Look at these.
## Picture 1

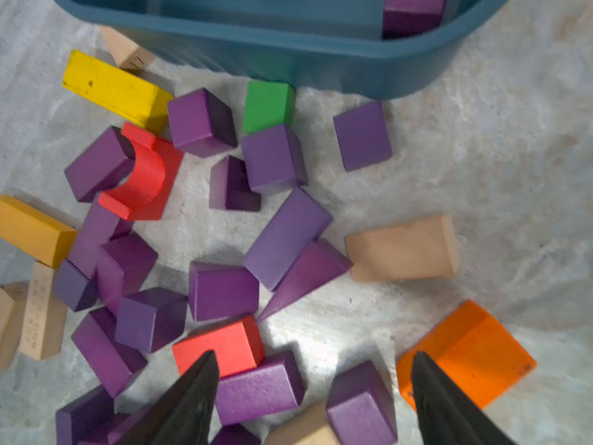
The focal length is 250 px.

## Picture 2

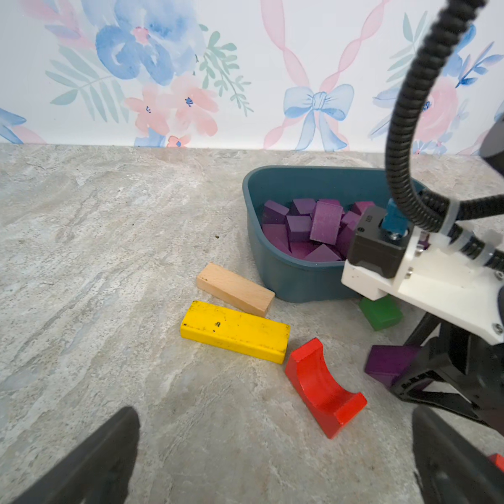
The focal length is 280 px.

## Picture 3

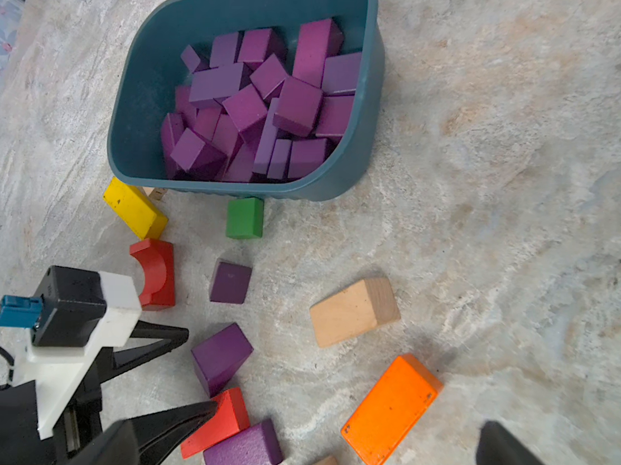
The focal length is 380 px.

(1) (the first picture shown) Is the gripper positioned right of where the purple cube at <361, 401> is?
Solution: no
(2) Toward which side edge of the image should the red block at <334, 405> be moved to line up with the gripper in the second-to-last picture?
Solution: left
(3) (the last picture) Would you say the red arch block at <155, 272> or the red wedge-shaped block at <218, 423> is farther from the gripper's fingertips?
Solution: the red arch block
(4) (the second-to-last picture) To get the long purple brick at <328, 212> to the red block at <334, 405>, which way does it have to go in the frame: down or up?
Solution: down
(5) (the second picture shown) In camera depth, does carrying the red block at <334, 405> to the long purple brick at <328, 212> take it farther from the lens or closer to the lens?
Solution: farther
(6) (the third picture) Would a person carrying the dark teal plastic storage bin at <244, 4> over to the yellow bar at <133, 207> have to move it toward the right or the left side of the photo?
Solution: left
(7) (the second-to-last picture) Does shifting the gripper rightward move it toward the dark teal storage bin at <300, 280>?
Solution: yes
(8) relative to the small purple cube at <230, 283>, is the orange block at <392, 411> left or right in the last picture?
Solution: right
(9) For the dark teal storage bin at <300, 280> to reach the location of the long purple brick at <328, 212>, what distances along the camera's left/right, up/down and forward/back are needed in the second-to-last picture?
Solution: right: 36mm / up: 65mm / forward: 59mm
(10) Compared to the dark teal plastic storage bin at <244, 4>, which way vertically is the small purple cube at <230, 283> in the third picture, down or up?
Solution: down
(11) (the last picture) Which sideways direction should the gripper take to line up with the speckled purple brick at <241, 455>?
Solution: left
